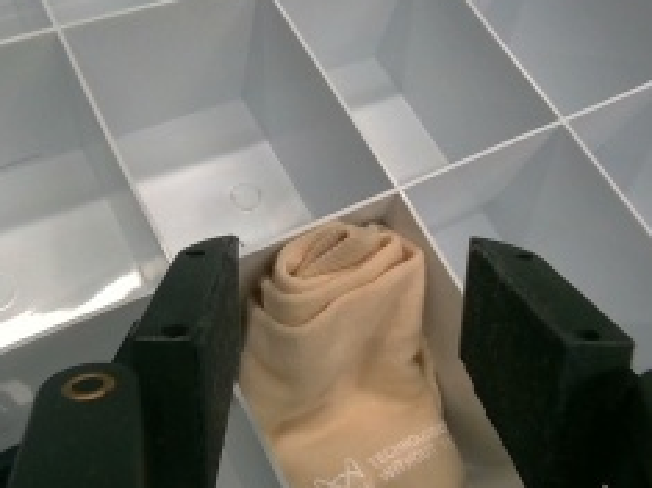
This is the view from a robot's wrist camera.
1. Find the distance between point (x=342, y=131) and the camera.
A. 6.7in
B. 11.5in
A
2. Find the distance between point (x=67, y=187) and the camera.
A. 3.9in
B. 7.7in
B
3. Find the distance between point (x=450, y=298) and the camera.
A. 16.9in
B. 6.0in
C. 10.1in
B
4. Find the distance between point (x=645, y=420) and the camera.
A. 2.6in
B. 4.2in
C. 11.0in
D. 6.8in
A
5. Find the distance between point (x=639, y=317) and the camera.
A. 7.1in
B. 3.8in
A
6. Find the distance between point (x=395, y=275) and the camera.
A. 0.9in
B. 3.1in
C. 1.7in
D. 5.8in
D
